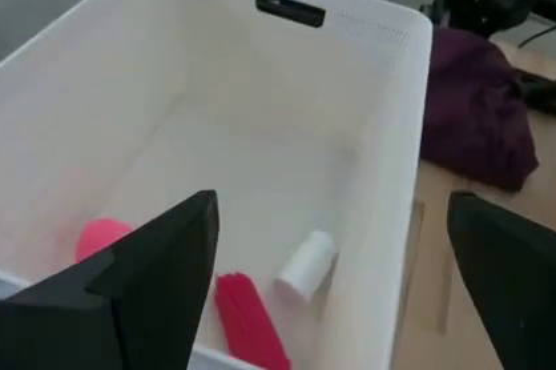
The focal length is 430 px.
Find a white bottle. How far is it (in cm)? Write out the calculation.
Pixel: (303, 264)
Endpoints: (290, 292), (331, 237)
Apparent size = √((331 − 290)² + (292 − 237)²) = 69 px
Physical size ≈ 7.6 cm
Distance = focal length × physical size / apparent size = 430 × 7.6 / 69 = 47.4 cm
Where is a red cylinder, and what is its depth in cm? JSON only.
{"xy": [250, 316], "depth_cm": 40.0}
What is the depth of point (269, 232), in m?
0.489
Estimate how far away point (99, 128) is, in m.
0.427
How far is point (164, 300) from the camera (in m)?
0.073
